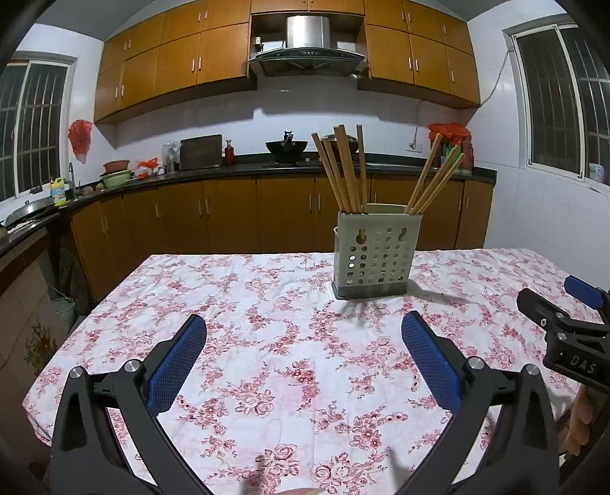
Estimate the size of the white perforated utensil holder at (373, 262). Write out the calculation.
Actual size ≈ 15.8 cm
Edges: (374, 296), (379, 204)
Size in the image = √((379 − 374)² + (296 − 204)²) = 92 px
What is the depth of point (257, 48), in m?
1.529
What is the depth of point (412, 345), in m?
0.098
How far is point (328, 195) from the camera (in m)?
1.547
